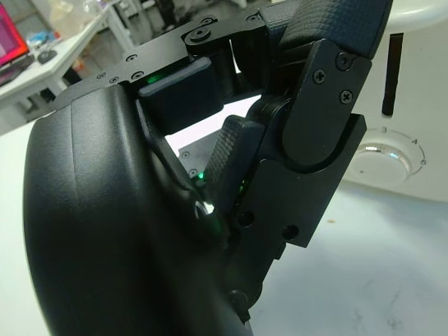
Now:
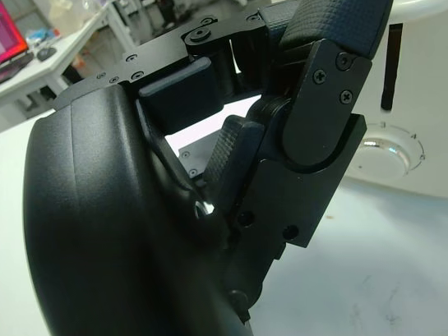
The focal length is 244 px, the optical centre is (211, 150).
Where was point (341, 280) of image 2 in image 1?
[343, 284]
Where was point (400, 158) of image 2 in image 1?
[401, 163]
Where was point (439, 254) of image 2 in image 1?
[440, 258]
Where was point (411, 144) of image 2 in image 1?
[412, 150]
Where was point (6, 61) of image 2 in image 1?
[6, 63]
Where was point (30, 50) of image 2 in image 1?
[31, 53]
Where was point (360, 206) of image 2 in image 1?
[361, 210]
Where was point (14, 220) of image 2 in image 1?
[15, 223]
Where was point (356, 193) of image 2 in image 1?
[356, 197]
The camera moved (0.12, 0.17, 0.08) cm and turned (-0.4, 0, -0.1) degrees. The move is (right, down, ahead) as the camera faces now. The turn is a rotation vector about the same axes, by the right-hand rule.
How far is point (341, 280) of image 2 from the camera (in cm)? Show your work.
Same point in image 1: (343, 284)
Lens distortion: small
Without the rotation = (343, 284) rotated by (0.4, 0, 0.1) degrees = (342, 282)
Shift in y = 282 − 280 = 2 px, too small to triangulate
Estimated depth ≈ 13.7 cm
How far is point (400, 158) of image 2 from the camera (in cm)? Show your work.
Same point in image 1: (401, 163)
Lens distortion: small
Without the rotation = (401, 163) rotated by (0.4, 0, 0.1) degrees = (401, 162)
Shift in y = 162 − 158 = 4 px, too small to triangulate
Estimated depth ≈ 11.8 cm
